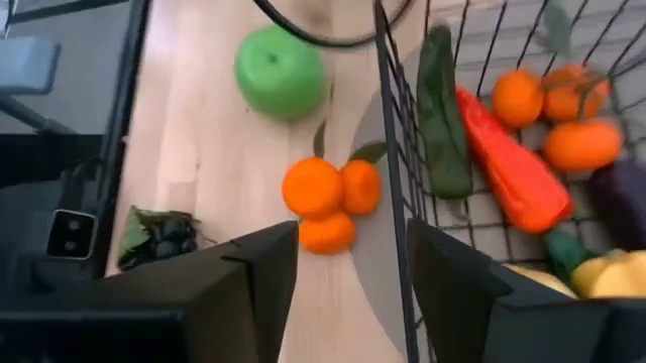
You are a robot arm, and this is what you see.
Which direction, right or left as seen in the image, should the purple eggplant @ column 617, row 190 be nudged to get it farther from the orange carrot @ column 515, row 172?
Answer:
right
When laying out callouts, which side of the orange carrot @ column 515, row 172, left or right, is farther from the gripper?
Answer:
right
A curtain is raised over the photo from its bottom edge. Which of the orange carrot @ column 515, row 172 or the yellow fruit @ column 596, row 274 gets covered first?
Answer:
the yellow fruit
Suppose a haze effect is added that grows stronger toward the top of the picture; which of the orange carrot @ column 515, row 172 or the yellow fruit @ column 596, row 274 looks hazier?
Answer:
the orange carrot
